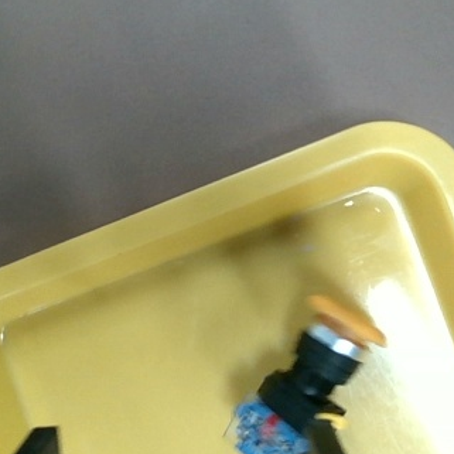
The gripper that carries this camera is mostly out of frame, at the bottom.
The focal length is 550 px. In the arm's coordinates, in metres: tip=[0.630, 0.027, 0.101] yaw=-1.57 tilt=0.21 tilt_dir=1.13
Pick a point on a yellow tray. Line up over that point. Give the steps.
Yellow tray: pixel (126, 335)
Going straight down, the gripper lands at: (235, 363)
Error right in the image ~ -0.055 m
Error up in the image ~ 0.013 m
Image right, in the arm's axes = (cos(yaw), sin(yaw)) = (cos(-1.57), sin(-1.57)) = (0.001, -1.000)
Image up, in the arm's axes = (-sin(yaw), cos(yaw)) = (1.000, 0.001)
Move = error right * image right + error up * image up = -0.055 * (0.001, -1.000) + 0.013 * (1.000, 0.001) = (0.013, 0.055) m
Target = tip + move = (0.630, 0.027) + (0.013, 0.055) = (0.643, 0.082) m
Distance to move = sqrt(0.013**2 + 0.055**2) = 0.057 m
Lined up before the move (within 0.02 m)? 0.057 >= 0.02, so no
